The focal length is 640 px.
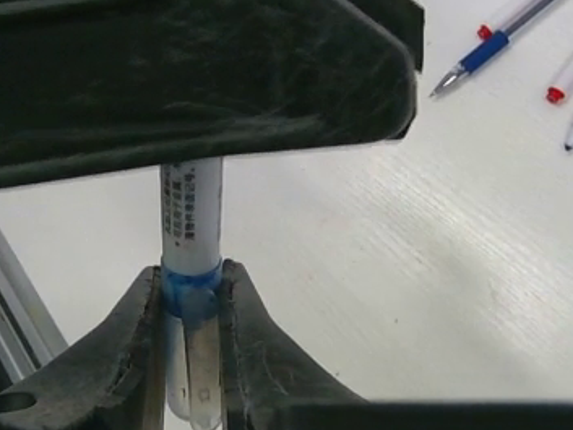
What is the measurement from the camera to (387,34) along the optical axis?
3.34 inches

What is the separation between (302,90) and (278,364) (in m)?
0.037

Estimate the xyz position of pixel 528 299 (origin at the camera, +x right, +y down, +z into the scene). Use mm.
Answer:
(123, 43, 344)

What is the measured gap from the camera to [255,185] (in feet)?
1.396

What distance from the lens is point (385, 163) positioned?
39.6 cm

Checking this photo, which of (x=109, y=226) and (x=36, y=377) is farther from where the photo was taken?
(x=109, y=226)

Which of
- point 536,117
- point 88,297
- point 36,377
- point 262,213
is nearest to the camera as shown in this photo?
point 36,377

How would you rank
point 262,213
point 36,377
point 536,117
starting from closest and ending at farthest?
1. point 36,377
2. point 536,117
3. point 262,213

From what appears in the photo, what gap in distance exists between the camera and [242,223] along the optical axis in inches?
16.56

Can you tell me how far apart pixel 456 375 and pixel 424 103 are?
161 millimetres

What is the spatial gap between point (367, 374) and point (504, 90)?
18.1 cm

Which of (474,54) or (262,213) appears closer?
(474,54)

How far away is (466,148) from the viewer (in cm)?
38.0

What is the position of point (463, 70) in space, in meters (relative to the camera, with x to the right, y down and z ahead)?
(0.104, -0.086, 0.389)

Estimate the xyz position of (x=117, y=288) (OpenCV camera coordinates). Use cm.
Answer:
(-11.8, 5.1, 44.1)

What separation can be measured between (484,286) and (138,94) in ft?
0.984

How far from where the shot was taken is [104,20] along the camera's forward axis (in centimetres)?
8.2

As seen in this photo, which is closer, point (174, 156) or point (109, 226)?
point (174, 156)

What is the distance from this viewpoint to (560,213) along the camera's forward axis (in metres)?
0.351

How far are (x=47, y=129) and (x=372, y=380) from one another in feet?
0.994

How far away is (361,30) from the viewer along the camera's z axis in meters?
0.083

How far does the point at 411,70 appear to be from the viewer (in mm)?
86
